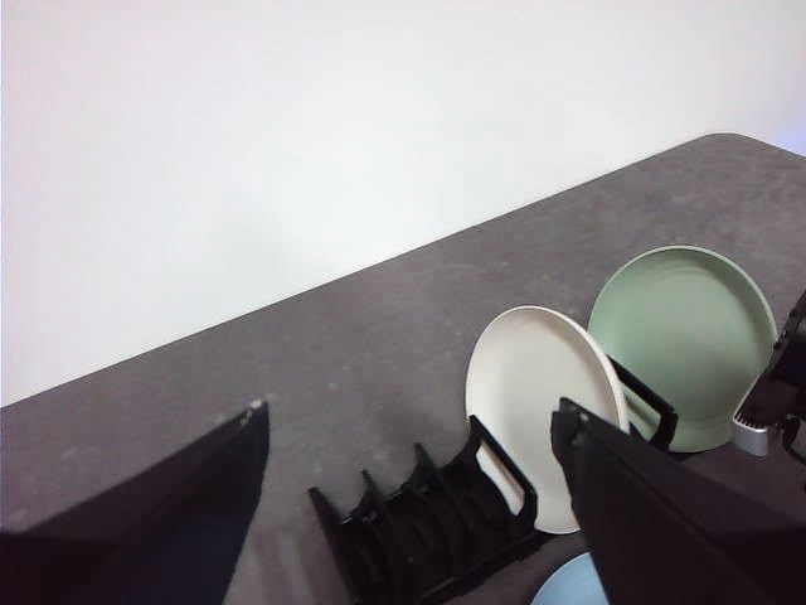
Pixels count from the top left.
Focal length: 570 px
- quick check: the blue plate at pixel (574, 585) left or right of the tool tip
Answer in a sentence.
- With respect to the fingers, the blue plate at pixel (574, 585) is located on the right.
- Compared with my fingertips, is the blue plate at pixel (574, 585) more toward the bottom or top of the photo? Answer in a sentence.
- The blue plate at pixel (574, 585) is closer to the bottom edge than the fingertips.
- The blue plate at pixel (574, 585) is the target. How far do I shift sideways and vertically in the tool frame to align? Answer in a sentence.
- The alignment correction needed for the blue plate at pixel (574, 585) in gripper coordinates is 138 millimetres right and 324 millimetres down.
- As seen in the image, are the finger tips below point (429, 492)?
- No.
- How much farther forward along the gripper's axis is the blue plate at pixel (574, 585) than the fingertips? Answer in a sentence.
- The approach depth from the fingertips to the blue plate at pixel (574, 585) is about 259 millimetres.
